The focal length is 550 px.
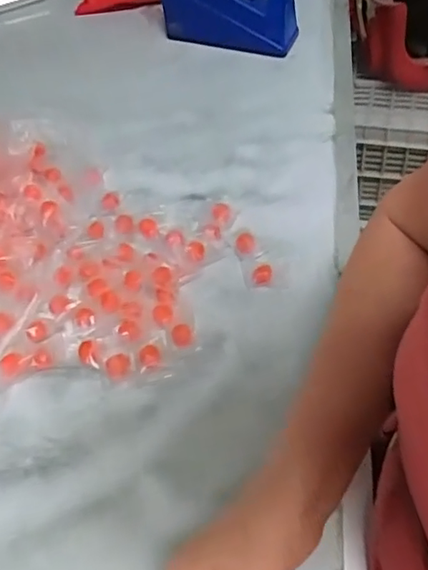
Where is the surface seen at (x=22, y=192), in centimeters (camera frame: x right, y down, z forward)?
(-22.3, -10.9, 65.0)

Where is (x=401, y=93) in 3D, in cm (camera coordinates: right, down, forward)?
(34.3, -35.2, 95.9)

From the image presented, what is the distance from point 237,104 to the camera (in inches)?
28.10

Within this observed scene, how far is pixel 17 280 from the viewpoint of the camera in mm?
589

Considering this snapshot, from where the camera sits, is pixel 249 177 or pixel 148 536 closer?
pixel 148 536

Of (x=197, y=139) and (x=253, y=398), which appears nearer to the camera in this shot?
(x=253, y=398)

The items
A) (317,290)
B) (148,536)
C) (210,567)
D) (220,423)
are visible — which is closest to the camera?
(210,567)

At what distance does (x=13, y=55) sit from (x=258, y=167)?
0.613 meters

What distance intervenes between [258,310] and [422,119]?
56.2 centimetres

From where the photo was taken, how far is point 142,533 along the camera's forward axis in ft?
1.463

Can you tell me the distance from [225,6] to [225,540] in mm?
712

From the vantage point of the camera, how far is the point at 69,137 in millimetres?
697

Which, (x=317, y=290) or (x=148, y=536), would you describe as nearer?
(x=148, y=536)

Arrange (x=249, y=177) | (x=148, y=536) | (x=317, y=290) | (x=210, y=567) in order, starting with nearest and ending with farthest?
(x=210, y=567)
(x=148, y=536)
(x=317, y=290)
(x=249, y=177)

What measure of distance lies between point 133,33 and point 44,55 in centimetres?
19.9

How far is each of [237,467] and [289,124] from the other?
0.437 metres

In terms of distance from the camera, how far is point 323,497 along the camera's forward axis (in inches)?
13.88

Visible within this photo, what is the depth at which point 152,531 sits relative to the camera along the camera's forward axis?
1.464ft

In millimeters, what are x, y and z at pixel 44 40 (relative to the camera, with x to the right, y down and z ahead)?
(-312, -453, 999)

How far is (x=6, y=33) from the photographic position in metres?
0.972

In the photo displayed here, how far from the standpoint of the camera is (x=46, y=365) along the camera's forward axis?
52.9 centimetres

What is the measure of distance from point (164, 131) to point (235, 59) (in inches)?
7.72

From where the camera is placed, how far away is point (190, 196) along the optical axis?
65.5 centimetres
